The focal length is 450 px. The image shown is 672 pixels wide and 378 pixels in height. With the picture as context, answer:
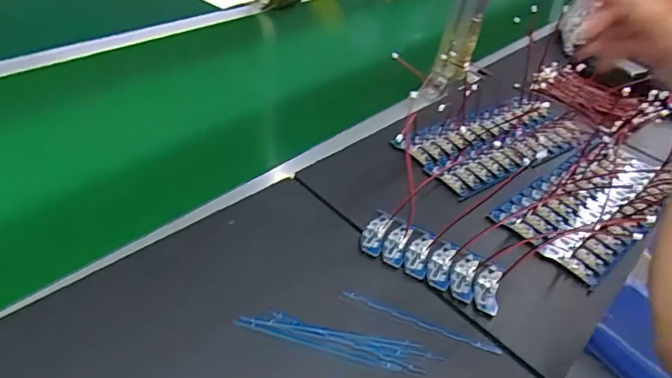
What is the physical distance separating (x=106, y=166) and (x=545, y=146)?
691 mm

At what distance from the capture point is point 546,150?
682 millimetres

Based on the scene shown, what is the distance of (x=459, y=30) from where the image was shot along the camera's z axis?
0.723 meters

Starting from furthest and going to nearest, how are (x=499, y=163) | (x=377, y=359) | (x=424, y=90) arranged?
(x=424, y=90) > (x=499, y=163) > (x=377, y=359)

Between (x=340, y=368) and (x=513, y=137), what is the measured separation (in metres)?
0.461

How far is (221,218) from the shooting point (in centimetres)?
50.6

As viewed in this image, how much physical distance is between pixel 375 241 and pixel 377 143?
7.79 inches

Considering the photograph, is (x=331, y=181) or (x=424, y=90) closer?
(x=331, y=181)

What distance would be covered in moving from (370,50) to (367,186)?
86.1cm

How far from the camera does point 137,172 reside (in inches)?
29.35

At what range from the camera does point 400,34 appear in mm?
1371

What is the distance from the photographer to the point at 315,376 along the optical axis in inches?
15.47

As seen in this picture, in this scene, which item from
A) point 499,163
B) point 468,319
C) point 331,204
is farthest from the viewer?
point 499,163

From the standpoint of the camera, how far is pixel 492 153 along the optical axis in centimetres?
65.3

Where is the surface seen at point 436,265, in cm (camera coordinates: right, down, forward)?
(10.8, 8.3, 48.7)

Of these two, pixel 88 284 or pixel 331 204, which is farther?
pixel 331 204

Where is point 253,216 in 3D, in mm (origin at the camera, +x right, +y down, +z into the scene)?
(-93, 32, 512)

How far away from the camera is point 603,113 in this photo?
754mm

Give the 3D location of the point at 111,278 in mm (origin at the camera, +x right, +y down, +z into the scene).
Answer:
(-221, 88, 445)

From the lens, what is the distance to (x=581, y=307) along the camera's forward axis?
488 mm

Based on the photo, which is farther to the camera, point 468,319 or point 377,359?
point 468,319

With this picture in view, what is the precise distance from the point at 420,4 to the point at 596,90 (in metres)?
0.718

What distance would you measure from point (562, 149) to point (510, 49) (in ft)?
1.388
